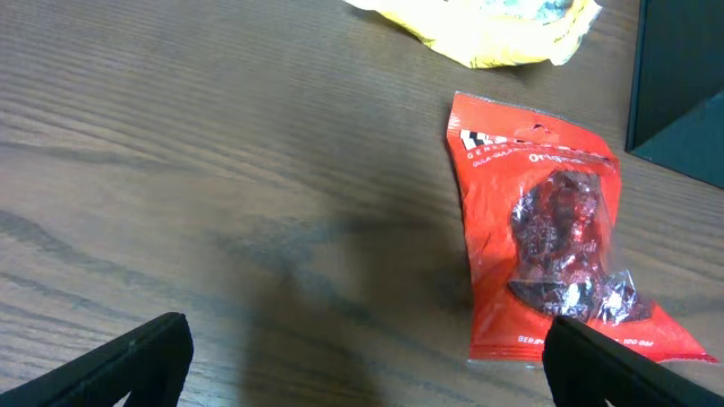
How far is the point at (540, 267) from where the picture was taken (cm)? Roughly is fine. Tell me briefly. 17 cm or so.
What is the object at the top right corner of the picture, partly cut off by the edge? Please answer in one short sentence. It is a dark teal box or tray, only partly in view.
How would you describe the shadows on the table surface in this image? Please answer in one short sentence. Soft, blurred shadows fall across the table surface.
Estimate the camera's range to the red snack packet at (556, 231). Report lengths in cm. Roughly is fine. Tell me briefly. It's 18 cm away.
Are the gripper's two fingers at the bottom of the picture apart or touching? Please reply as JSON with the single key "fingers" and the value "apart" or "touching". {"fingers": "apart"}
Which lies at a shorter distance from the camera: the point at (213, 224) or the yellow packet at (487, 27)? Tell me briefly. the point at (213, 224)
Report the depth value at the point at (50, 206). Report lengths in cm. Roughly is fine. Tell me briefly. Its depth is about 20 cm.
